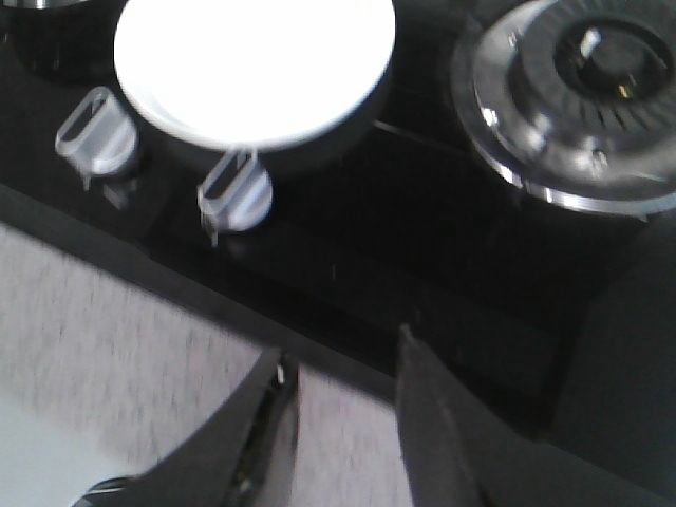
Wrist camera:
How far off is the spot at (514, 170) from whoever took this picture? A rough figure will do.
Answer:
31 centimeters
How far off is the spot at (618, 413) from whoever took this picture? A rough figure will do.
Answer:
26 centimeters
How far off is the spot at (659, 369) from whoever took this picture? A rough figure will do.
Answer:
26 centimeters
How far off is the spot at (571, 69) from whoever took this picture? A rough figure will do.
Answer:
31 centimeters
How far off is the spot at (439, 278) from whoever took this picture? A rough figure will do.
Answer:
29 centimeters
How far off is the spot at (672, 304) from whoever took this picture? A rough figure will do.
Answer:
28 centimeters
